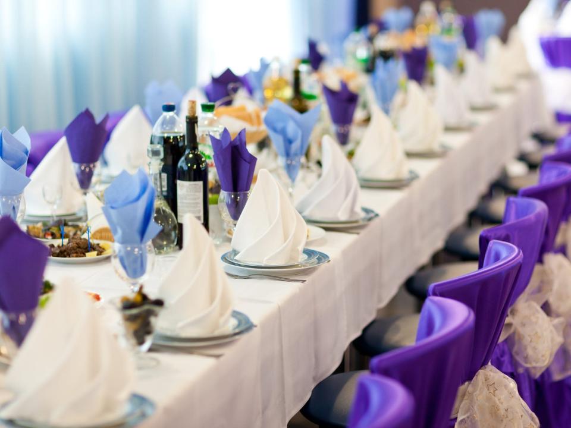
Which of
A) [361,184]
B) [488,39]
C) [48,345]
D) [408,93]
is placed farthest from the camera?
[488,39]

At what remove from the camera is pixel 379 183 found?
2965 millimetres

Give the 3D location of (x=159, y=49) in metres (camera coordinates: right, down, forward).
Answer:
(-0.85, -1.11, 5.65)

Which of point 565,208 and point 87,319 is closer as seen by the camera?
point 87,319

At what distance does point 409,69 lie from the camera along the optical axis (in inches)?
181

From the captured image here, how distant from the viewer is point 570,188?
290 centimetres

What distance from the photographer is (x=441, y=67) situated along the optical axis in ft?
14.2

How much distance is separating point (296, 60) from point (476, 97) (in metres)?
1.71

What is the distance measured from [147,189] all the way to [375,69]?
9.67 feet

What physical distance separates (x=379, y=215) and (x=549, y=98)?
5061mm

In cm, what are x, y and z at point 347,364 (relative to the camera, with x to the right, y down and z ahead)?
(21, 51, 284)

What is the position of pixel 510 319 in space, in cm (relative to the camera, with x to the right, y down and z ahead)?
(67, 32, 251)

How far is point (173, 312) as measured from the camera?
158cm

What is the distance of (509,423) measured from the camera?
2.01 meters

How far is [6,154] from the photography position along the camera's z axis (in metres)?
2.15

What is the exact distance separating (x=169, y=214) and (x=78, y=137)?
20.8 inches

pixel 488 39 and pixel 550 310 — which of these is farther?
pixel 488 39

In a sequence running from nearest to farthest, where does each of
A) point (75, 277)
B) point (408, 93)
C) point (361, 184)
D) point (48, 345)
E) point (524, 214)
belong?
point (48, 345) → point (75, 277) → point (524, 214) → point (361, 184) → point (408, 93)

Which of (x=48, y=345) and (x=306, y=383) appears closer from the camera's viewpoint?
(x=48, y=345)

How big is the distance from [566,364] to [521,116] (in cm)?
306

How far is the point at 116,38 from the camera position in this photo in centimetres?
516

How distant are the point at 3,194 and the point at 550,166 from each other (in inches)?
77.9

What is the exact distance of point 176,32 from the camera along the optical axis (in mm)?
5836
